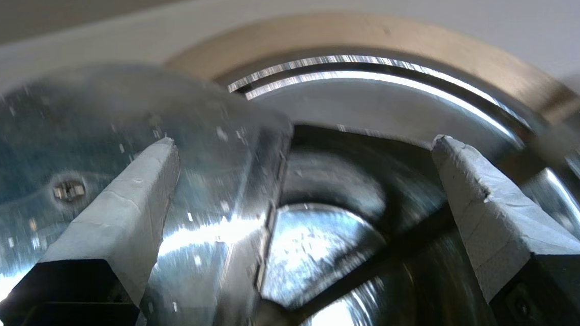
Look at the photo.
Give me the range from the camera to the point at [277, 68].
182 millimeters, roughly.

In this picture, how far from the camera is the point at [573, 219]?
About 156 millimeters.

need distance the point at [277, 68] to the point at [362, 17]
About 67 millimeters apart.

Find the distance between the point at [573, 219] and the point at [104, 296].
They're about 192 millimeters apart.

